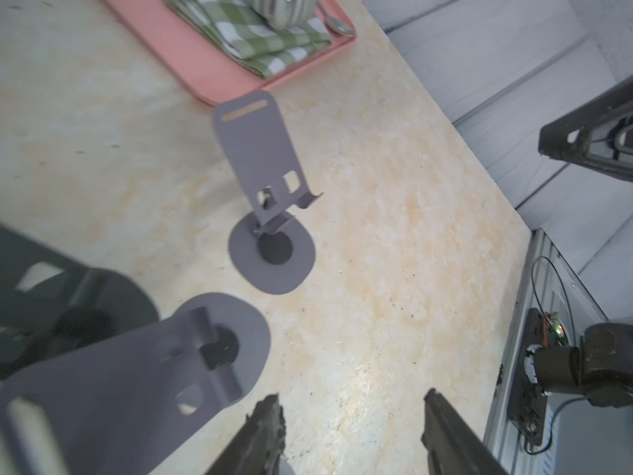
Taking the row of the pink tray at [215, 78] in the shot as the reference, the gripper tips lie below it.
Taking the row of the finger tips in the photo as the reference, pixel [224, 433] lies below it.
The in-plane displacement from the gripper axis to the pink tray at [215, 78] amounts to 13.9 centimeters left and 11.5 centimeters up.
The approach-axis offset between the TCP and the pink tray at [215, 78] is 26.6 centimeters.
